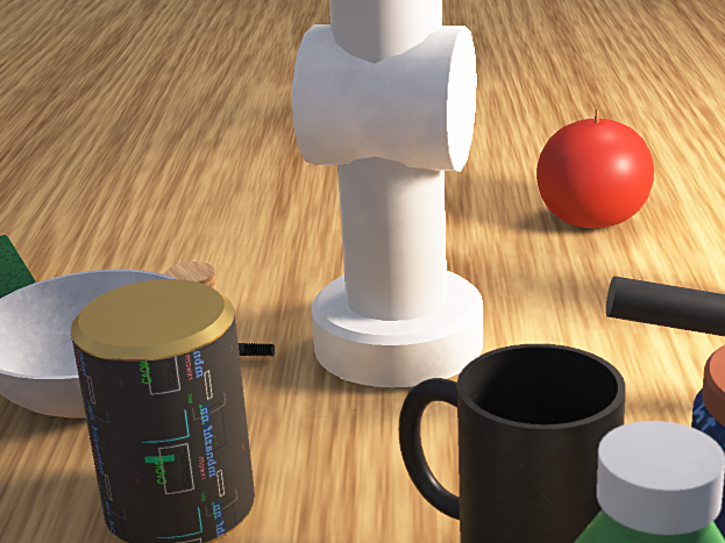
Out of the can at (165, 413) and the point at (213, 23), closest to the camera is the can at (165, 413).
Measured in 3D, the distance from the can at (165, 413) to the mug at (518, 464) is 157 millimetres.
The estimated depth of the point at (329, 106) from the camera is 629 millimetres.
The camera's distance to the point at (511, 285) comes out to 795 millimetres.
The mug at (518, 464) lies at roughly 468 millimetres from the camera.
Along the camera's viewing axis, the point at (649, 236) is 853 millimetres out.
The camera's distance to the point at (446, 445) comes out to 631 millimetres.
